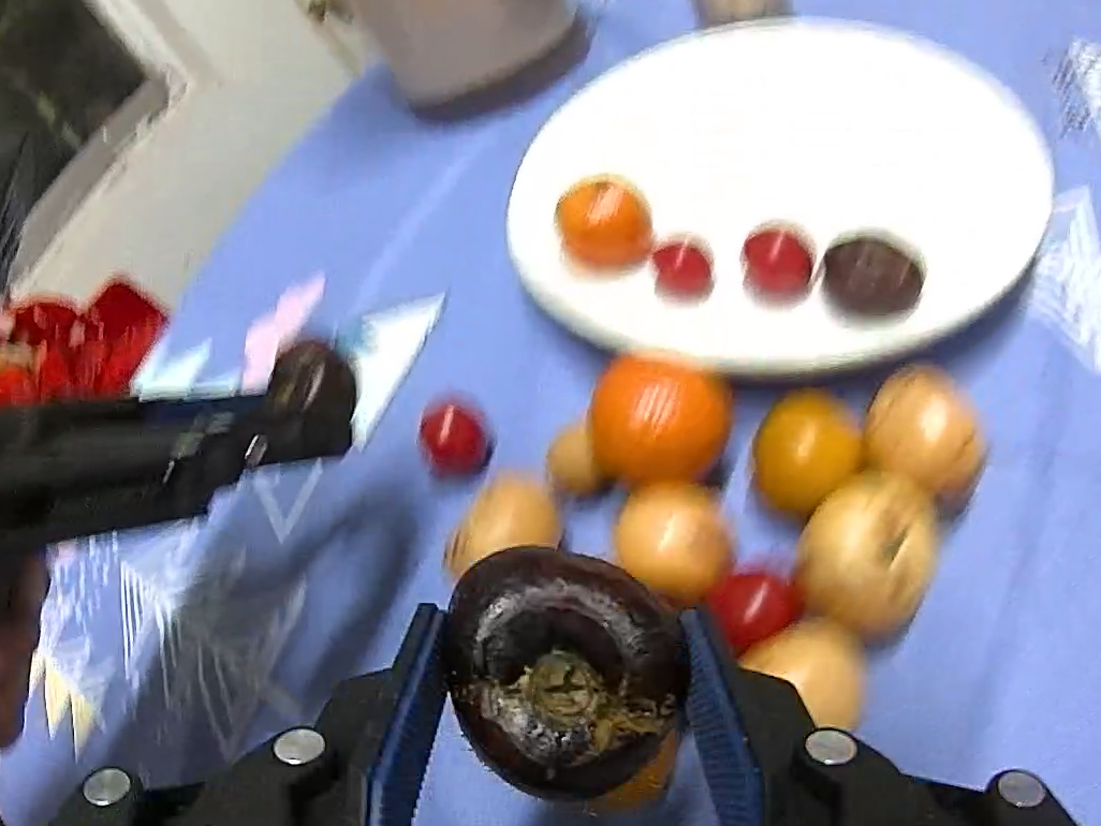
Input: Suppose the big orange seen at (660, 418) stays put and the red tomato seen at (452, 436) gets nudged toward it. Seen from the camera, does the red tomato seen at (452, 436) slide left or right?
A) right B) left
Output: A)
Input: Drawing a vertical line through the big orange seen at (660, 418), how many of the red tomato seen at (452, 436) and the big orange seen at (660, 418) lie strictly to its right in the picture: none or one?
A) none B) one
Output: A)
